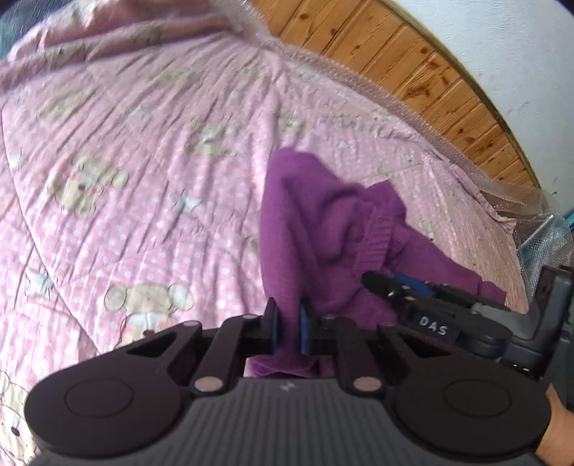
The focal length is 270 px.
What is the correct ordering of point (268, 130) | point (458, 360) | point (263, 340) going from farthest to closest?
point (268, 130), point (263, 340), point (458, 360)

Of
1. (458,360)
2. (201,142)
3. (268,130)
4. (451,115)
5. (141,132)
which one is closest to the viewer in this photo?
(458,360)

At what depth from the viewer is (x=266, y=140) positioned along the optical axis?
288 mm

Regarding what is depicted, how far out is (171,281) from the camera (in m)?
0.177

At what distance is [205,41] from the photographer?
331 millimetres

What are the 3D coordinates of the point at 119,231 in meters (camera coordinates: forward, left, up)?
(0.170, 0.124, 0.012)

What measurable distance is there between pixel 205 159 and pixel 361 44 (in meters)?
0.422

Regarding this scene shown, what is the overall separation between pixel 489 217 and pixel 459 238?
38.2cm

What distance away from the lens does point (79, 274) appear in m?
0.142

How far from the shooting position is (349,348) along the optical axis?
77mm

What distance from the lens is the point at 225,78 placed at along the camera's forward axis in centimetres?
31.2

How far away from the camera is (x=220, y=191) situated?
231mm

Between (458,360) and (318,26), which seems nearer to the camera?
(458,360)

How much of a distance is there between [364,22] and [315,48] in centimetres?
11.5

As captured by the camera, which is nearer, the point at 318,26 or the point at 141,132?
the point at 141,132

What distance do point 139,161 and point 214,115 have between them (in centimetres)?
11.2

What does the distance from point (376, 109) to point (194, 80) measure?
1.231ft

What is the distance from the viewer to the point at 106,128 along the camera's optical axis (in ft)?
0.636

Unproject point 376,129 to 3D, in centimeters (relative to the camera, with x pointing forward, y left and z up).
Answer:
(45.8, -16.6, 22.4)

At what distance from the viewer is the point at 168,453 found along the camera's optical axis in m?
0.036

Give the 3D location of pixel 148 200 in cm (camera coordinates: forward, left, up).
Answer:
(19.2, 11.2, 3.7)

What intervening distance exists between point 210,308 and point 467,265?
480mm

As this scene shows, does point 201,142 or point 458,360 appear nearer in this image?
point 458,360
